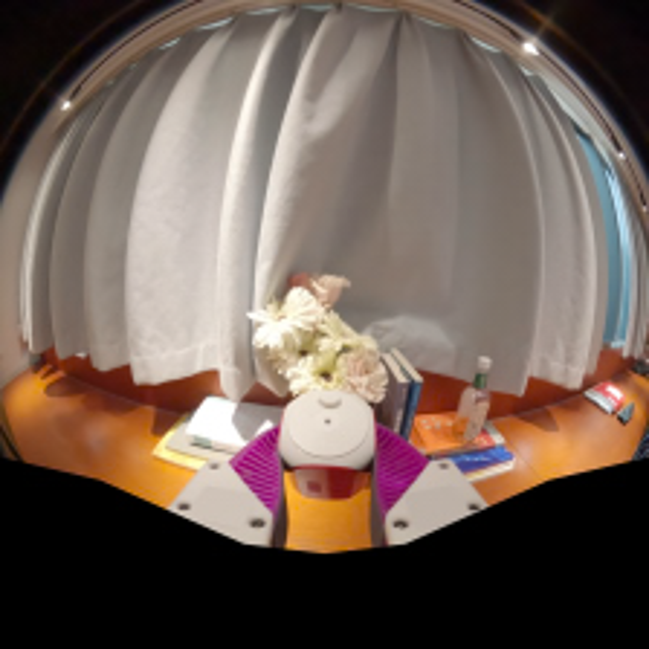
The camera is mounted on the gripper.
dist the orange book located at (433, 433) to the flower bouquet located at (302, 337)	39.9 cm
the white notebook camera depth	51.1 cm
